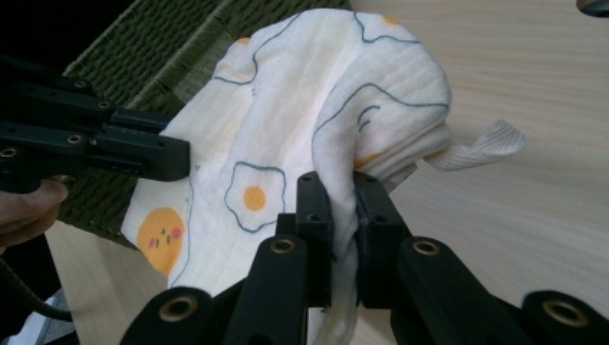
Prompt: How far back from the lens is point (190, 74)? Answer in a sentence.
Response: Looking through the camera, point (190, 74) is about 29.6 centimetres away.

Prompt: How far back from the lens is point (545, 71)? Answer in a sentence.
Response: Looking through the camera, point (545, 71) is about 24.0 centimetres away.

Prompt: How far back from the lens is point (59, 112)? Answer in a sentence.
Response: Looking through the camera, point (59, 112) is about 16.3 centimetres away.

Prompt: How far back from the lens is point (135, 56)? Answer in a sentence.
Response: Looking through the camera, point (135, 56) is about 48.4 centimetres away.

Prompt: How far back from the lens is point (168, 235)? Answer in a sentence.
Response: Looking through the camera, point (168, 235) is about 16.3 centimetres away.

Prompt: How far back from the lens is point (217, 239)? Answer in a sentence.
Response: Looking through the camera, point (217, 239) is about 12.8 centimetres away.

